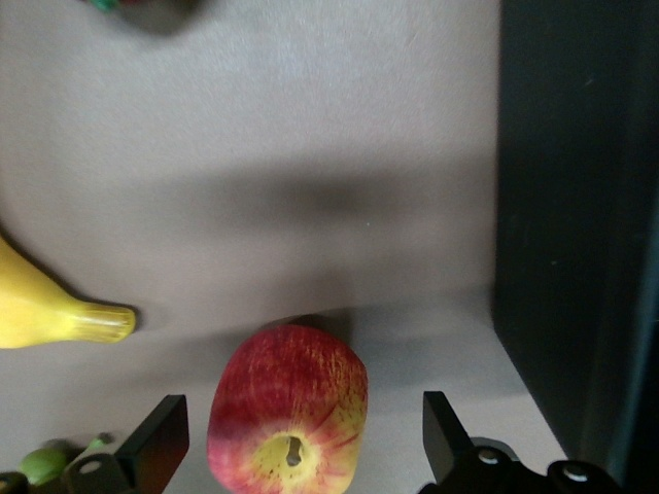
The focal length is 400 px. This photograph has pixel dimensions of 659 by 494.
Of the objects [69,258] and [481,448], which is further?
[69,258]

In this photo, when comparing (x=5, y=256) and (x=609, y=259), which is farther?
(x=5, y=256)

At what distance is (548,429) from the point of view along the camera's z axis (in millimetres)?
233

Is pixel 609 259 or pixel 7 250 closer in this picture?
pixel 609 259

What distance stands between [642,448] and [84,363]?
233 millimetres

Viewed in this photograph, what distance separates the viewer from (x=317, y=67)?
6.37 inches

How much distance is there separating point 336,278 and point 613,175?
0.395 feet

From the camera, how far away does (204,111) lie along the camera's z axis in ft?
0.543

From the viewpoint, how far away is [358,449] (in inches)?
6.20

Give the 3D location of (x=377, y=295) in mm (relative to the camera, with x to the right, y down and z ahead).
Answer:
(22, 22, 198)

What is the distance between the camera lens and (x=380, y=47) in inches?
6.31

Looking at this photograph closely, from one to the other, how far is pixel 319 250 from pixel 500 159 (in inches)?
3.59

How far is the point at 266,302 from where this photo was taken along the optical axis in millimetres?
197

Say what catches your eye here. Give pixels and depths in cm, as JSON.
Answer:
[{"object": "banana", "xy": [50, 313], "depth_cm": 17.2}, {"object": "box", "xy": [577, 237], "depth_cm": 12.1}, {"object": "apple", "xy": [287, 412], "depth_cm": 14.7}]

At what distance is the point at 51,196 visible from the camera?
0.573 ft

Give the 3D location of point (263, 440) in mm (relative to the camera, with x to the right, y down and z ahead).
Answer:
(-26, 71, 149)

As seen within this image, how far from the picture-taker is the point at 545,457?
24.1cm
